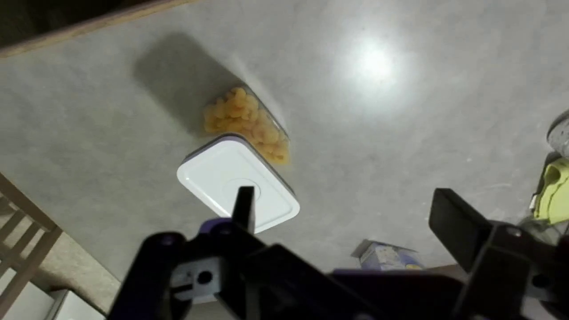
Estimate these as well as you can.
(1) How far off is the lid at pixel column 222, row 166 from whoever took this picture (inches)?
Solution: 16.0 inches from the camera.
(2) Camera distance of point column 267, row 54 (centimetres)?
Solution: It's roughly 47.9 centimetres from the lens.
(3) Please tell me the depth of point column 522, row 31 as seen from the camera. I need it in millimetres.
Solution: Maybe 463 millimetres.
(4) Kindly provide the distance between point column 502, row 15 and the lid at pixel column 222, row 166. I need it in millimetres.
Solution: My estimate is 431 millimetres.
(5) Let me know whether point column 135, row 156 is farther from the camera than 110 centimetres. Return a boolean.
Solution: false
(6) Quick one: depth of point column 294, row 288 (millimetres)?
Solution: Its depth is about 81 millimetres.
